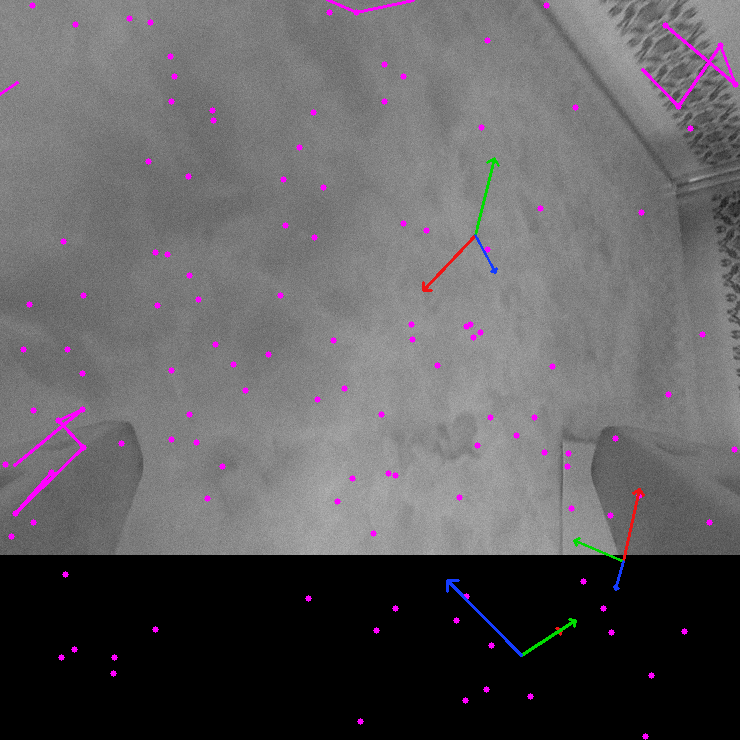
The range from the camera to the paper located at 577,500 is 36 centimetres.
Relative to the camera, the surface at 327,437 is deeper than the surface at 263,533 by 3 centimetres.
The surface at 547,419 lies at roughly 34 centimetres from the camera.
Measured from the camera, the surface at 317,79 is 23 centimetres away.
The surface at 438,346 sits 27 centimetres from the camera.
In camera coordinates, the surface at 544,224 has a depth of 39 centimetres.
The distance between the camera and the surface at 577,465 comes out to 37 centimetres.
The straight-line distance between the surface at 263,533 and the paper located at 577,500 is 29 centimetres.
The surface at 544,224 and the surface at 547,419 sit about 16 centimetres from each other.
